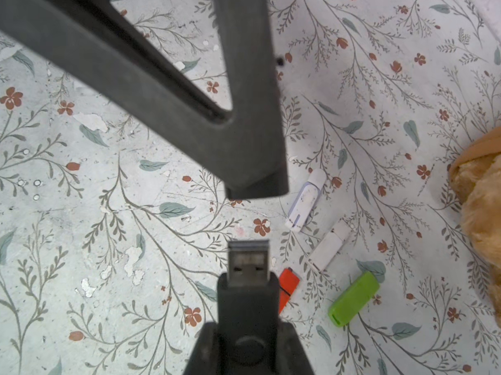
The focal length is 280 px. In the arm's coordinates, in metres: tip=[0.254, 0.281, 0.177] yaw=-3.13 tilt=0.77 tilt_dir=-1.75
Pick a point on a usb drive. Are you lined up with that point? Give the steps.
Usb drive: pixel (246, 308)
Spot straight below the gripper: (249, 340)
Offset right in the image ≈ -0.003 m
Offset up in the image ≈ 0.011 m
Image right, in the arm's axes = (cos(yaw), sin(yaw)) = (cos(-3.13), sin(-3.13)) = (-1.000, -0.012)
Image up, in the arm's axes = (-sin(yaw), cos(yaw)) = (0.012, -1.000)
Move = offset right * image right + offset up * image up = -0.003 * (-1.000, -0.012) + 0.011 * (0.012, -1.000) = (0.003, -0.011) m
Target = tip + move = (0.254, 0.281) + (0.003, -0.011) = (0.257, 0.270) m
Distance to move = sqrt(0.003^2 + (-0.011)^2) = 0.011 m
Lined up (within 0.02 m)? 0.011 < 0.02, so yes
